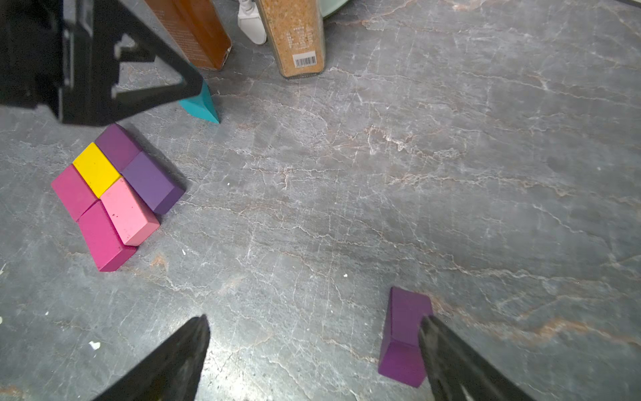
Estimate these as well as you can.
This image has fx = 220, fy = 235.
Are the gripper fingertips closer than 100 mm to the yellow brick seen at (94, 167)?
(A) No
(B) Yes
(A) No
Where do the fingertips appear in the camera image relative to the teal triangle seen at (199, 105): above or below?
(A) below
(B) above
(A) below
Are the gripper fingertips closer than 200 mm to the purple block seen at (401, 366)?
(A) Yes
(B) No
(A) Yes
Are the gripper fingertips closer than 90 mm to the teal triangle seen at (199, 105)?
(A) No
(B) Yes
(A) No
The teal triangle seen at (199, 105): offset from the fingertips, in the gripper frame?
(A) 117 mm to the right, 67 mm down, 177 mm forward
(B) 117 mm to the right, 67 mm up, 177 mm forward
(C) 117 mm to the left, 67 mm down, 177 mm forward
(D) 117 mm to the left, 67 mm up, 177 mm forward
(D) 117 mm to the left, 67 mm up, 177 mm forward
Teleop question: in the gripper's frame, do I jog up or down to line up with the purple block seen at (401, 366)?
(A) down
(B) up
(A) down
